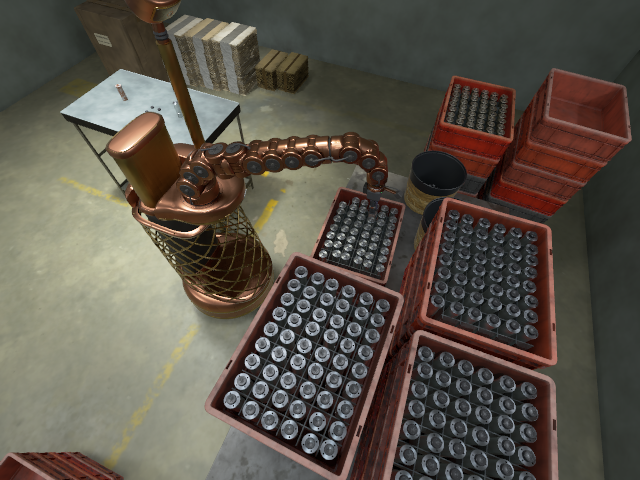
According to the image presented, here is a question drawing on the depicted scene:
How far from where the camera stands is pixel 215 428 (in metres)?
1.694

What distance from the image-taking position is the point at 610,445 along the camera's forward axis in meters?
1.662

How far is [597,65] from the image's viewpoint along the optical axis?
2.809 meters

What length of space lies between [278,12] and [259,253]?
2932 millimetres

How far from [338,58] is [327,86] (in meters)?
0.460

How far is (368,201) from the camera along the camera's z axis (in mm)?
1404

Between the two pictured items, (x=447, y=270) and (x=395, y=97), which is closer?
(x=447, y=270)

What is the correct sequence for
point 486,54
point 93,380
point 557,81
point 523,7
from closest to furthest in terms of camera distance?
1. point 557,81
2. point 93,380
3. point 523,7
4. point 486,54

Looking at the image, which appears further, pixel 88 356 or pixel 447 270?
pixel 88 356

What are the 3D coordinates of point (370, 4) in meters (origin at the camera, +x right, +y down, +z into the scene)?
(0.489, -2.279, 3.096)

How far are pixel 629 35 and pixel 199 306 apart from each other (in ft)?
12.703

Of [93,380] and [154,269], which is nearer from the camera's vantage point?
[93,380]

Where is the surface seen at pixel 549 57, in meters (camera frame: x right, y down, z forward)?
(2.075, -1.650, 2.893)

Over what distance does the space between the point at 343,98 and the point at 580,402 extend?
10.166 feet

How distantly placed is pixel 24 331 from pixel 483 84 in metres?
2.907

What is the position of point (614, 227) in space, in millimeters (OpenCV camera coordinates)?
(2019, -86, 2194)

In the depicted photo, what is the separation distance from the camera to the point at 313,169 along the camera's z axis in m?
2.761

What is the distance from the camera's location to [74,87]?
10.781 ft

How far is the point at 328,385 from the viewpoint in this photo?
0.670 m

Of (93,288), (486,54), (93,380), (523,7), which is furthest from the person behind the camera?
(486,54)

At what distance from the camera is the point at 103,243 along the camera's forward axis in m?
2.288

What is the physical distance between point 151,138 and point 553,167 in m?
1.643

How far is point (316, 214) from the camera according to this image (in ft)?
8.185
